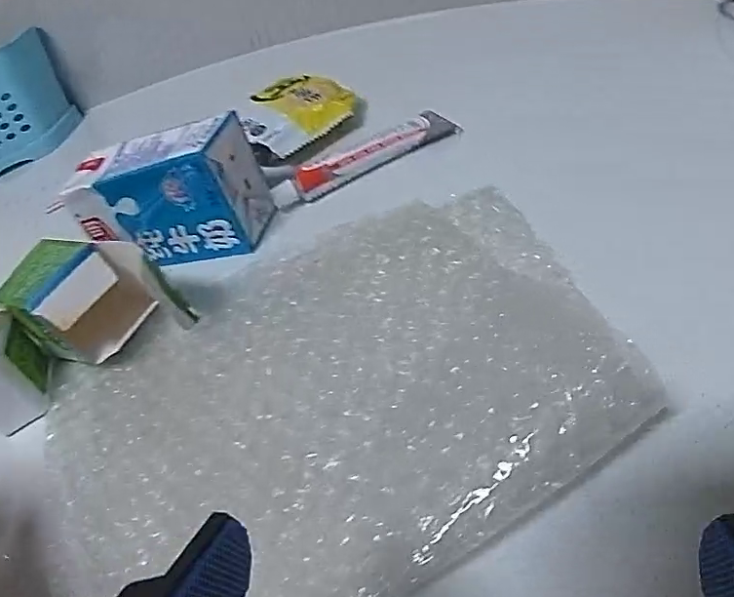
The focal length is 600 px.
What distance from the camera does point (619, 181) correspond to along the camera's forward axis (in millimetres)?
265

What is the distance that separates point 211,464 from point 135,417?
5.6cm

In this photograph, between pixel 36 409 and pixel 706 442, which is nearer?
pixel 706 442

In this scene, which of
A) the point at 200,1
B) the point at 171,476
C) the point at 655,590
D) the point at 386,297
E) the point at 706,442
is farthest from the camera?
the point at 200,1

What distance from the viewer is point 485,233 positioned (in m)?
0.264

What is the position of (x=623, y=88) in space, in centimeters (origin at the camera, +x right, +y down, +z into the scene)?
(14.9, -13.2, 32.6)

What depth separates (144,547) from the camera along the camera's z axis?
0.206 m

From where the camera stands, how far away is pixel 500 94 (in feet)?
1.164

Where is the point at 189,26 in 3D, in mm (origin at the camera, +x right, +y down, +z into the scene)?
(-186, -270, 541)

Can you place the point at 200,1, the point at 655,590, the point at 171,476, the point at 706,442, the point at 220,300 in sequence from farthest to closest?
the point at 200,1, the point at 220,300, the point at 171,476, the point at 706,442, the point at 655,590

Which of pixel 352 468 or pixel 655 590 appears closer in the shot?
pixel 655 590

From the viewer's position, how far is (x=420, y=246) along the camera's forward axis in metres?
0.271

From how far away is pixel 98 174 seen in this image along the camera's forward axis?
303 millimetres

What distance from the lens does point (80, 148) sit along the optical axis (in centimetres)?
55.0

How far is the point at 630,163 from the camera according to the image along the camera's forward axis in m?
0.274

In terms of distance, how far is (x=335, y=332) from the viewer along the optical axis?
25.0 centimetres

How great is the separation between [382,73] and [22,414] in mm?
327

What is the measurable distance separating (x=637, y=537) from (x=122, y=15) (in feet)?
2.067

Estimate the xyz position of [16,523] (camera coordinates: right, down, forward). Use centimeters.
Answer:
(-17.3, 9.8, 23.7)

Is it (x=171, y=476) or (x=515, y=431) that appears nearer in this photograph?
(x=515, y=431)

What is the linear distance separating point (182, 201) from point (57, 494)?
152 millimetres

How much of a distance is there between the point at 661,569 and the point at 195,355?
0.212 m

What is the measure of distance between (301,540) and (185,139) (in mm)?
200
